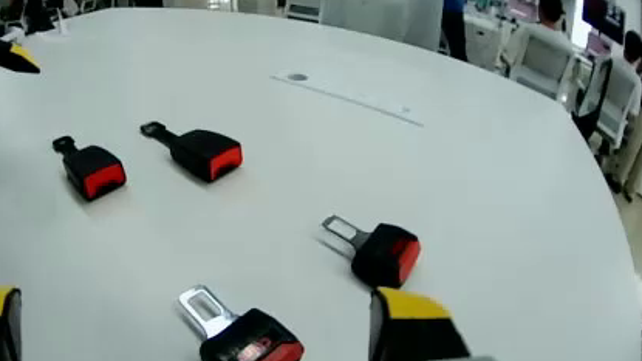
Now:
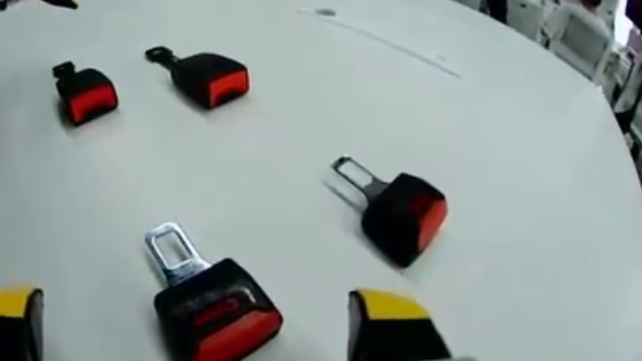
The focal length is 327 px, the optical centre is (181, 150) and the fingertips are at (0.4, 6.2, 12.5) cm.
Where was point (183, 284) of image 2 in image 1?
[221, 333]
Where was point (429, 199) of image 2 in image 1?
[404, 241]
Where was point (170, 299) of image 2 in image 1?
[214, 346]
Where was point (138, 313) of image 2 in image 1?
out of view
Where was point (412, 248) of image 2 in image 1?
[394, 283]
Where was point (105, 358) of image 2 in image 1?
out of view
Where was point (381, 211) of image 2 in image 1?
[366, 256]
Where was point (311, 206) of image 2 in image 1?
[307, 259]
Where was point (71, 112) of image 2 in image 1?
[85, 189]
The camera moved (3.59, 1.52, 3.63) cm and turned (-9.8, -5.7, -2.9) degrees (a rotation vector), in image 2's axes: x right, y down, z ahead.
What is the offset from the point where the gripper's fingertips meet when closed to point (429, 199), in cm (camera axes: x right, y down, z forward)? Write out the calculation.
Same point in image 1: (404, 241)
Lens distortion: too large to triangulate
Estimated depth ≈ 15.3 cm
Right of the camera ≈ 14.8 cm
Down from the camera ≈ 2.9 cm
From the fingertips = (right, down, depth) - fingertips = (14.8, 2.9, 15.3) - (0.4, 6.2, 12.5) = (14.4, -3.3, 2.8) cm
If I closed now, would that point be between the fingertips? no
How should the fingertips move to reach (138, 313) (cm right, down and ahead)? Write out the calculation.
Same point in image 1: out of view, so can't triangulate
Estimated depth ≈ 16.0 cm
Right of the camera ≈ -2.3 cm
Down from the camera ≈ 8.8 cm
From the fingertips = (right, down, depth) - fingertips = (-2.3, 8.8, 16.0) - (0.4, 6.2, 12.5) = (-2.7, 2.6, 3.5) cm
If I closed now, would that point be between the fingertips? no
